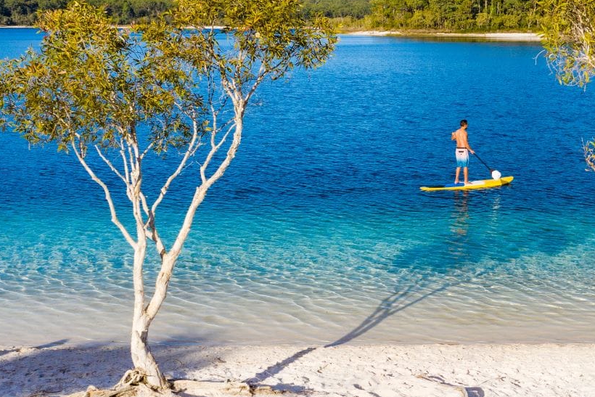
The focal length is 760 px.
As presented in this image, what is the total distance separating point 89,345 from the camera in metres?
15.5

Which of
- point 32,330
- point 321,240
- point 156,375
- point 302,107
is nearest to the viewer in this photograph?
point 156,375

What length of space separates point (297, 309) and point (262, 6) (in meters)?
7.84

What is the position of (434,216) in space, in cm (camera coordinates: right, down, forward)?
(470, 62, 2568)

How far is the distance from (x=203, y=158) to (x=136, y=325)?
25.4 meters

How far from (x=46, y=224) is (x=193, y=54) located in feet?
50.7

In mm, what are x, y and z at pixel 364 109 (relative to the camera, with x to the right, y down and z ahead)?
(4929, -6496, 55053)

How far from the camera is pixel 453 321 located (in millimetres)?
16322

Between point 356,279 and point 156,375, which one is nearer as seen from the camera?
point 156,375

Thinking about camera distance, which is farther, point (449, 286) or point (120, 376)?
point (449, 286)

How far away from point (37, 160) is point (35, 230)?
44.7 ft

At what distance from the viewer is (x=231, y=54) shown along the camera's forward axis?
487 inches

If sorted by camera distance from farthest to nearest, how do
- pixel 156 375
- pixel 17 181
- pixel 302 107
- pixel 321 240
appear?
1. pixel 302 107
2. pixel 17 181
3. pixel 321 240
4. pixel 156 375

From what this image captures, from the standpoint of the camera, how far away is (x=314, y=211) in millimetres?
26526

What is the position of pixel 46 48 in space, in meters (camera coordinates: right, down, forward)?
(-3.54, -2.16, 11.53)

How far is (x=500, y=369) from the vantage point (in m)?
13.0

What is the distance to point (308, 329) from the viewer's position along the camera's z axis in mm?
16107

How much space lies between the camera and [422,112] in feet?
175

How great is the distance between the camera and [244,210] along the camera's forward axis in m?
27.0

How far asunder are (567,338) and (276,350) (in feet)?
19.3

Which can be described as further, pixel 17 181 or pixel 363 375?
pixel 17 181

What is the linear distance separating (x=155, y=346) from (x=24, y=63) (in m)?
6.07

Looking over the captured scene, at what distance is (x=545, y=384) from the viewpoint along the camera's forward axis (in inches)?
483
